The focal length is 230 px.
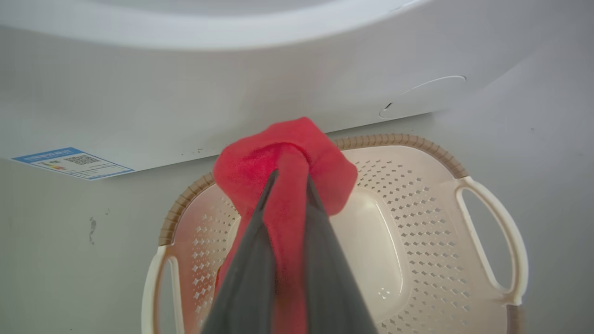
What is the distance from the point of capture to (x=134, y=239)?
0.360 meters

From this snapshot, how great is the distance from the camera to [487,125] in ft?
1.345

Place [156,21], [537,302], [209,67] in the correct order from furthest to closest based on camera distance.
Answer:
[537,302] > [209,67] > [156,21]

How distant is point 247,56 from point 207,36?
1.31 inches

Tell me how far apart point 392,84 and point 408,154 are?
85 mm

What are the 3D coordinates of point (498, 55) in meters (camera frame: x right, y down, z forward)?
(0.224, -0.118, 0.241)

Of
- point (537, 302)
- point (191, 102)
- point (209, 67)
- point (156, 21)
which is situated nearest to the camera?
point (156, 21)

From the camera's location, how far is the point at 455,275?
0.262m

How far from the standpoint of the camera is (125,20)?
0.140m

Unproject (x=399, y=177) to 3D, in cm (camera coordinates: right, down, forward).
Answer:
(14.0, 2.2, 30.4)

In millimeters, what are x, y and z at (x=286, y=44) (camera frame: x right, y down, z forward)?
(-7, -93, 179)

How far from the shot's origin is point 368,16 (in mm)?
173

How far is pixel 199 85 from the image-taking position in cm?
20.8

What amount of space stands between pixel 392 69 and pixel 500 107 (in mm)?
345

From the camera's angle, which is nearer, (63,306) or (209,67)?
(209,67)

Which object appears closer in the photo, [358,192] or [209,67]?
[209,67]

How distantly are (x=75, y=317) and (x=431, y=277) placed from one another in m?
0.526

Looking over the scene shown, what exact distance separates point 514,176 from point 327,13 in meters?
0.434

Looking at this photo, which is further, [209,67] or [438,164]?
[438,164]

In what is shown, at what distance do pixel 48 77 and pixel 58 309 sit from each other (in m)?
0.386

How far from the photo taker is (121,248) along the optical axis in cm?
35.7

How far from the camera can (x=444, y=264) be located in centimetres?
27.9

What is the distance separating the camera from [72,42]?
14.1cm
